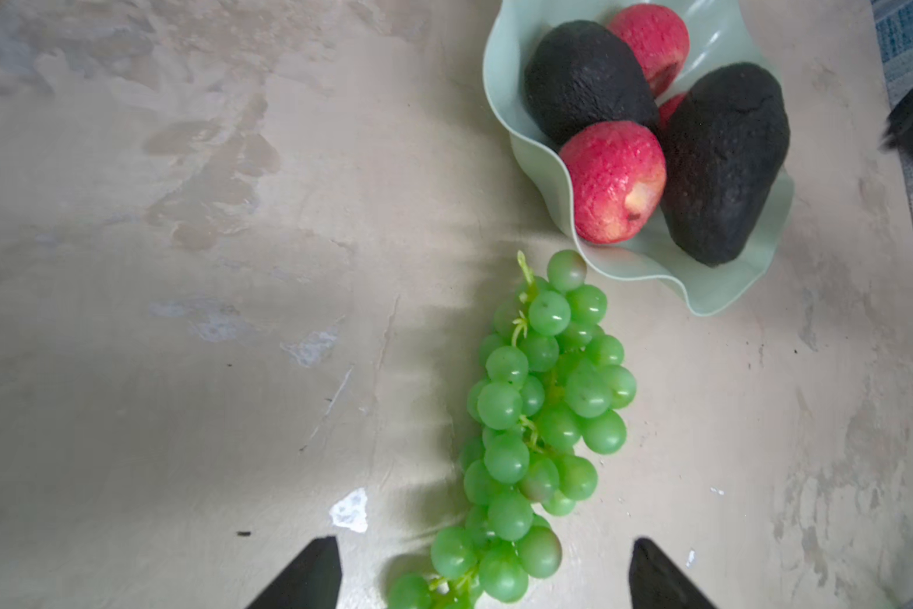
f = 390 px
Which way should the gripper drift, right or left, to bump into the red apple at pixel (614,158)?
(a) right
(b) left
a
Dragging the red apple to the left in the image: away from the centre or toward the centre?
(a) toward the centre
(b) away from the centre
a
